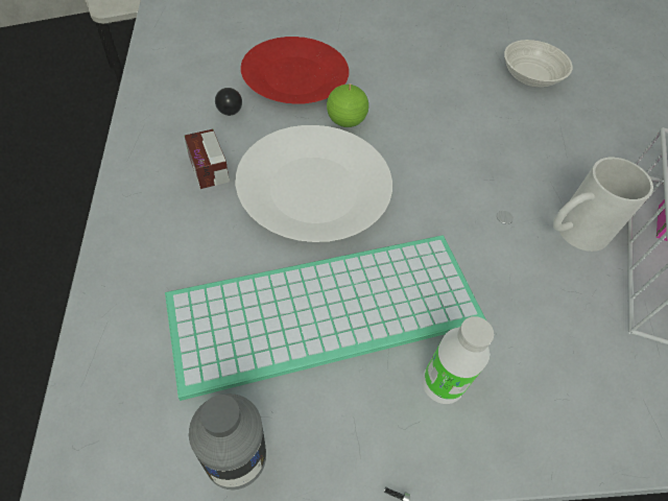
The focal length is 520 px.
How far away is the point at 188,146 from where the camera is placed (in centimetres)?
70.2

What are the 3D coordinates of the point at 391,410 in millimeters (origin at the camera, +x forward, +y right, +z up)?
(556, 62, -172)

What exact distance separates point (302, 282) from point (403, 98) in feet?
1.32

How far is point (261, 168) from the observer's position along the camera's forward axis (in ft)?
2.39

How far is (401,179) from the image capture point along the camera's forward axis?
75.2cm

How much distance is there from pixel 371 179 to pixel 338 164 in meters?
0.06

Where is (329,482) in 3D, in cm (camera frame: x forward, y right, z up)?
(51.0, -0.5, -22.9)

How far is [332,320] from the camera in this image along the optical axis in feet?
1.96

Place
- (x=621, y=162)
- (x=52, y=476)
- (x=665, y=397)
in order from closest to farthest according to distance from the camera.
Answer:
1. (x=52, y=476)
2. (x=665, y=397)
3. (x=621, y=162)

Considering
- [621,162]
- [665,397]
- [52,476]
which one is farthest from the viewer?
[621,162]

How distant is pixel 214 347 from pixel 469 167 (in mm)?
455

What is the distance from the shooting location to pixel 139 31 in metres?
0.91

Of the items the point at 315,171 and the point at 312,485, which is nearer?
the point at 312,485

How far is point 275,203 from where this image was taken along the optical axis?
0.70 m

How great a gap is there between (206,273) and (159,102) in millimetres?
333

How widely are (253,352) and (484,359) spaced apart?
0.803 feet

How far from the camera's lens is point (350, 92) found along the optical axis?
2.503 feet

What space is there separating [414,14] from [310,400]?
0.79m

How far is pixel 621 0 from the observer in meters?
1.09

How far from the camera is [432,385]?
54.7cm

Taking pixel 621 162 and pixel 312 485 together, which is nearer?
pixel 312 485

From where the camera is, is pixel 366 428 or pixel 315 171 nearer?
pixel 366 428

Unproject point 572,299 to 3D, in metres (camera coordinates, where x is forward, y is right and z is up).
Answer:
(0.653, 0.301, -0.061)
